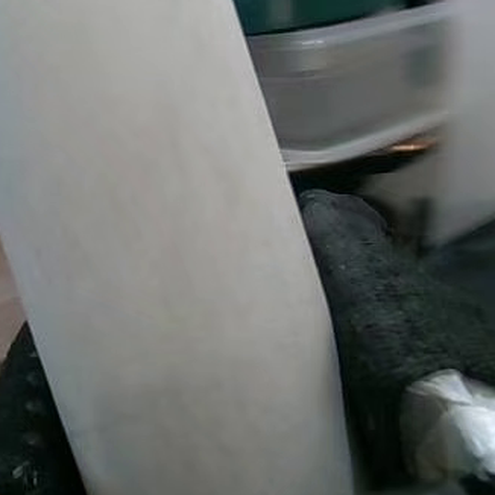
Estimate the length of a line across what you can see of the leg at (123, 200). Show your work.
Actual size ≈ 3.1 cm
Edge pixels: (2, 238), (278, 152)
Size in pixels = √((278 − 2)² + (238 − 152)²) = 289 px
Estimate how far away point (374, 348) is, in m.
0.060
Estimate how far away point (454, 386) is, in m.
0.060
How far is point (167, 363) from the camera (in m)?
0.059
